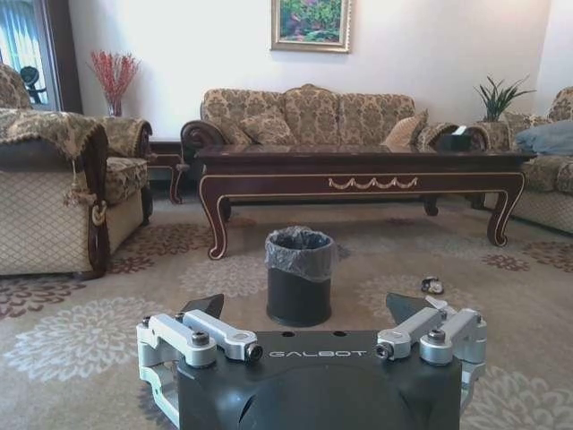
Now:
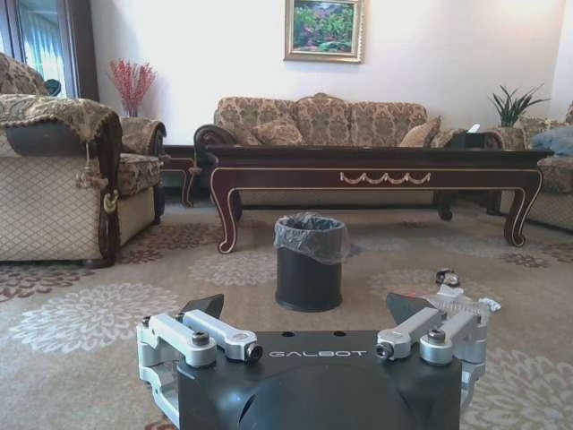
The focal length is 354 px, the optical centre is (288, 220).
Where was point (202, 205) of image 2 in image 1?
[191, 200]
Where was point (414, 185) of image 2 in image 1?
[401, 190]
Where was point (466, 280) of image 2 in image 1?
[450, 287]
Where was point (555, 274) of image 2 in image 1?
[534, 278]
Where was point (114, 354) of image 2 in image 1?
[111, 381]
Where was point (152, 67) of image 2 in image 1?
[135, 58]
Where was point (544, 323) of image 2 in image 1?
[522, 335]
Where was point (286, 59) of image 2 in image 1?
[272, 49]
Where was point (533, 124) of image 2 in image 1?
[517, 121]
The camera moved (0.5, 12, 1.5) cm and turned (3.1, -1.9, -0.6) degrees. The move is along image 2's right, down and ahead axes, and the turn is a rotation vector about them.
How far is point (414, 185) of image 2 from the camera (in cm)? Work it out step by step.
Same point in image 1: (401, 190)
Lens distortion: small
With the camera's turn undone = (401, 190) rotated by (-3.1, 1.9, 0.6) degrees = (414, 210)
Shift in y = 210 - 185 = 25 px
Pixels from centre = 210 - 220 = -10 px
Depth = (focal length · move down - pixels from centre · move ahead) / shift = (354 · 12 - (-10) · 1.5) / 25 = (4248 - (-15)) / 25 = 4263 / 25 = 170.5 cm
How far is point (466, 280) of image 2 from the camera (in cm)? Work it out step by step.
Same point in image 1: (450, 287)
Lens distortion: small
With the camera's turn undone = (450, 287) rotated by (-3.1, 1.9, 0.6) degrees = (466, 310)
Shift in y = 310 - 280 = 30 px
Pixels from centre = 310 - 220 = 90 px
Depth = (focal length · move down - pixels from centre · move ahead) / shift = (354 · 12 - 90 · 1.5) / 30 = (4248 - 135) / 30 = 4113 / 30 = 137.1 cm
